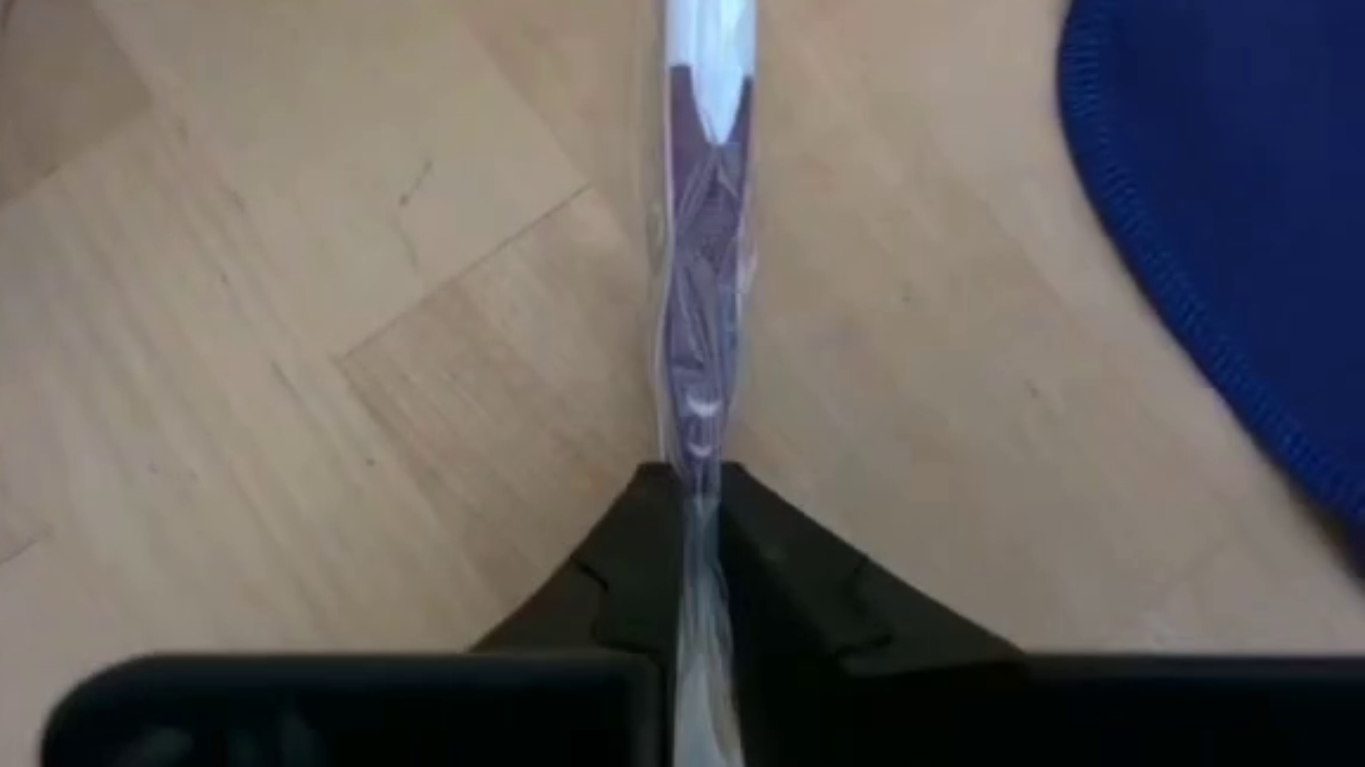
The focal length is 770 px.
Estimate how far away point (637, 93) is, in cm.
11.8
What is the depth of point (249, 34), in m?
0.119
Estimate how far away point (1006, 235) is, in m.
0.116
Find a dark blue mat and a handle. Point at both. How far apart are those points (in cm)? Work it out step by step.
Dark blue mat: pixel (1247, 197), depth ≈ 11.5 cm
Handle: pixel (696, 460), depth ≈ 10.6 cm
Gap across the image ≈ 9.3 cm
Depth gap = 11.5 - 10.6 = 0.9 cm
Total distance = √(gap across the image² + depth gap²) = √(9.3² + 0.9²) = 9.3 cm
